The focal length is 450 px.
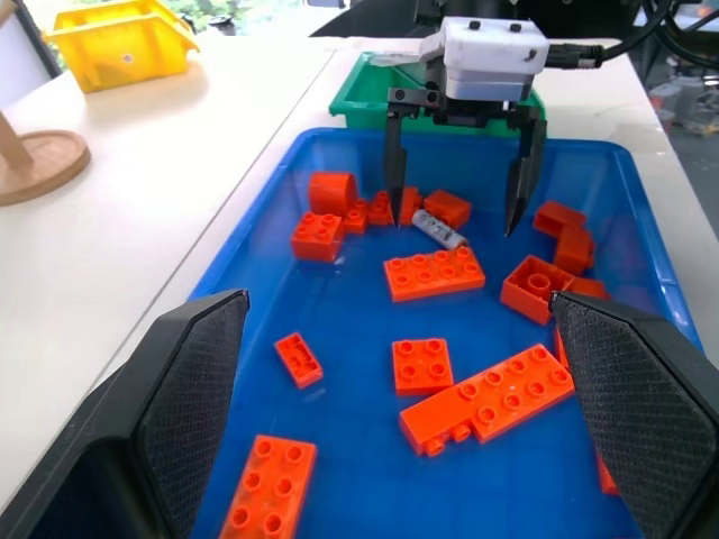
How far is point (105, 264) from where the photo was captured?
1.141 feet

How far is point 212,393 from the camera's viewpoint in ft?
0.25

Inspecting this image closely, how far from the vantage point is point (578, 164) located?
1.003ft

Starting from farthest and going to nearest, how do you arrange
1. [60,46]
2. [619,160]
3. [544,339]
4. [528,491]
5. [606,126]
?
[60,46] → [606,126] → [619,160] → [544,339] → [528,491]

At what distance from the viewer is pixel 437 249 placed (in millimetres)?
313

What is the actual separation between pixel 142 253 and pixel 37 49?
29.51 inches

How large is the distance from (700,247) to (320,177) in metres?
0.28

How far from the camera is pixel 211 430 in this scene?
76 mm

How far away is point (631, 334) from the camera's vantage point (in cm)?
7.3

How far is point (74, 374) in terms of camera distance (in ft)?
0.90

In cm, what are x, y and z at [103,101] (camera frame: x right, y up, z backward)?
(-34.1, 23.5, -58.9)

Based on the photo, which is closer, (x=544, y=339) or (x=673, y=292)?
(x=673, y=292)

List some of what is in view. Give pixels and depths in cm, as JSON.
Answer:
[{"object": "battery", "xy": [438, 230], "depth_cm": 31.2}]

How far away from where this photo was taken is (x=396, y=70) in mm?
427

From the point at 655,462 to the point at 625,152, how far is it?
0.29 meters

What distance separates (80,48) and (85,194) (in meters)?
0.28

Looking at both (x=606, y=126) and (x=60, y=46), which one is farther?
(x=60, y=46)

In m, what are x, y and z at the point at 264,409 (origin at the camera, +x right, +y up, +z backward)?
(-0.049, -0.072, -0.235)
